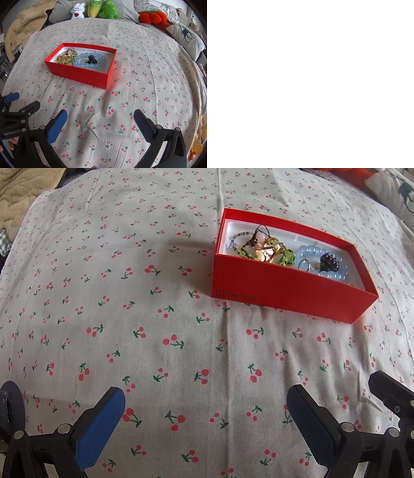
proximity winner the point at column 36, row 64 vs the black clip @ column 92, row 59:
The black clip @ column 92, row 59.
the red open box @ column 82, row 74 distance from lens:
170 mm.
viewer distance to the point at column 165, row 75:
209 mm.
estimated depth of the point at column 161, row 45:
293 mm.
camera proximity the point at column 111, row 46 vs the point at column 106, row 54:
The point at column 106, row 54.
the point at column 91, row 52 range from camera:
211 mm.
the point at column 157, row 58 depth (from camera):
249 mm.
